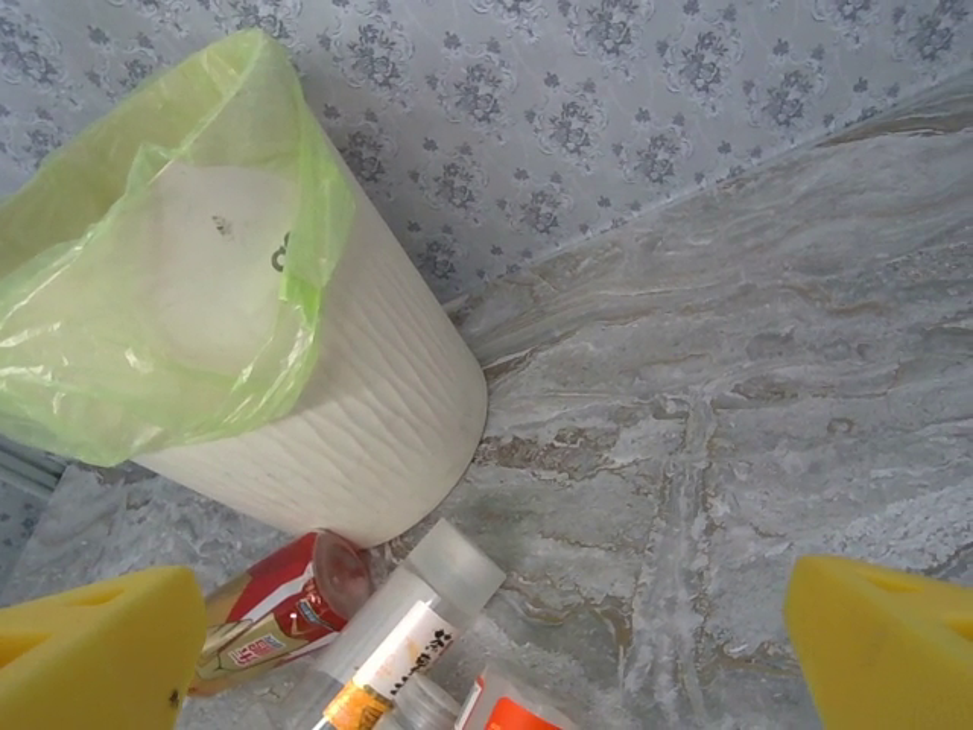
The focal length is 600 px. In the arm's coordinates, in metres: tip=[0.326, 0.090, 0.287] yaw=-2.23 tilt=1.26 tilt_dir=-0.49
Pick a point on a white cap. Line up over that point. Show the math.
White cap: at (447, 561)
Spot straight below the gripper: below the image
Offset right in the image ≈ -0.145 m
Offset up in the image ≈ 0.130 m
Image right, in the arm's axes = (cos(yaw), sin(yaw)) = (cos(-2.23), sin(-2.23)) = (-0.612, -0.790)
Image up, in the arm's axes = (-sin(yaw), cos(yaw)) = (0.790, -0.612)
Move = offset right × image right + offset up × image up = -0.145 × (-0.612, -0.790) + 0.130 × (0.790, -0.612) = (0.191, 0.035) m
New position = tip + move = (0.326, 0.090) + (0.191, 0.035) = (0.517, 0.125) m
Distance to move = √(0.191² + 0.035²) = 0.194 m
Already lined up (within 0.02 m)? 0.194 ≥ 0.02, so no
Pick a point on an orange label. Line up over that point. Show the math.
Orange label: at (356, 707)
Spot straight below the gripper: below the image
Offset right in the image ≈ -0.205 m
Offset up in the image ≈ 0.057 m
Image right, in the arm's axes = (cos(yaw), sin(yaw)) = (cos(-2.23), sin(-2.23)) = (-0.612, -0.790)
Image up, in the arm's axes = (-sin(yaw), cos(yaw)) = (0.790, -0.612)
Move = offset right × image right + offset up × image up = -0.205 × (-0.612, -0.790) + 0.057 × (0.790, -0.612) = (0.170, 0.127) m
New position = tip + move = (0.326, 0.090) + (0.170, 0.127) = (0.496, 0.217) m
Distance to move = √(0.170² + 0.127²) = 0.212 m
Already lined up (within 0.02 m)? 0.212 ≥ 0.02, so no
